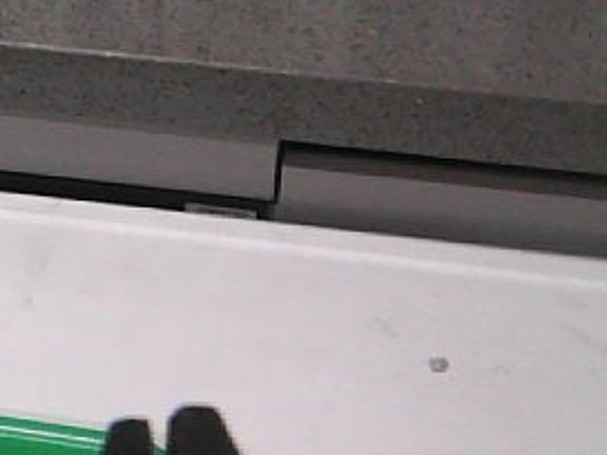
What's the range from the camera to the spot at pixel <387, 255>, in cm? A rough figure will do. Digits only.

58

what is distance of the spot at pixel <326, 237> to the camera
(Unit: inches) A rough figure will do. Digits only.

23

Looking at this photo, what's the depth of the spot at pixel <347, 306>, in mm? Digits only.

549

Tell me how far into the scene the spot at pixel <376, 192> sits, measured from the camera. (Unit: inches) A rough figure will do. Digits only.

23

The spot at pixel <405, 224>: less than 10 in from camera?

No

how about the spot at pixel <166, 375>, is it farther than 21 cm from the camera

Yes

